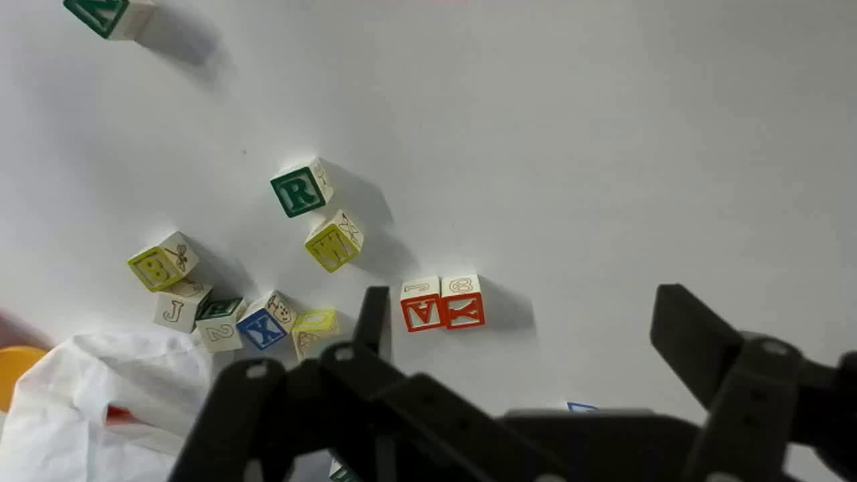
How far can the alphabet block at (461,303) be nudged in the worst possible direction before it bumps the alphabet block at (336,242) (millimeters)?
71
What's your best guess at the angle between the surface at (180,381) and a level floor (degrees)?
19
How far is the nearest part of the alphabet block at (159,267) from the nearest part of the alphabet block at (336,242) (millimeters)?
94
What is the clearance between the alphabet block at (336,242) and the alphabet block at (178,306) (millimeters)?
96
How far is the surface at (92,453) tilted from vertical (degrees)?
31
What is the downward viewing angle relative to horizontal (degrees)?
66
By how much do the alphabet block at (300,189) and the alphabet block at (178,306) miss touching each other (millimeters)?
101
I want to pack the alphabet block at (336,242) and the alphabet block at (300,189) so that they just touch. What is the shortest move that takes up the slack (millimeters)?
13
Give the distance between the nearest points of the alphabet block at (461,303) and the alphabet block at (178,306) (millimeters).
183
